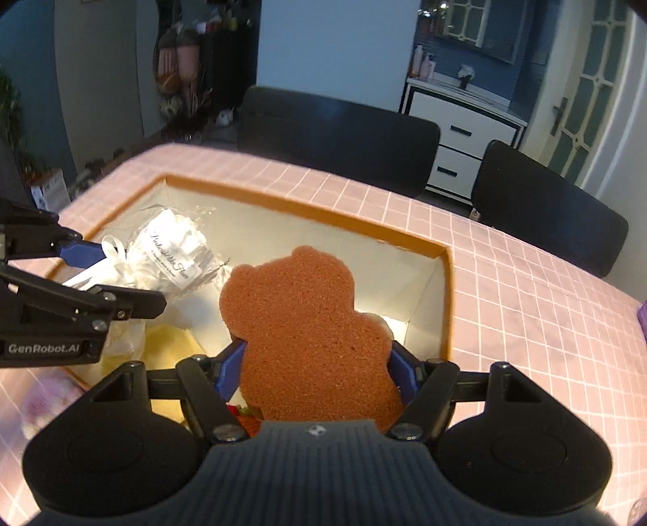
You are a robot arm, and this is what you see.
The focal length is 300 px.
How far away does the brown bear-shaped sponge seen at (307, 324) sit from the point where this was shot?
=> 13.0 cm
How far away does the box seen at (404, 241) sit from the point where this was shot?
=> 25.0 cm
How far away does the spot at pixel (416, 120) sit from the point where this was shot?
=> 50.1 cm
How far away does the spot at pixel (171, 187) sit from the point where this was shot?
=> 28.3 cm
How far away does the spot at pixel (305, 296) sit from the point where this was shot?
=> 14.0 cm
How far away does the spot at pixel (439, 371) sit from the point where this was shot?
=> 8.7 cm
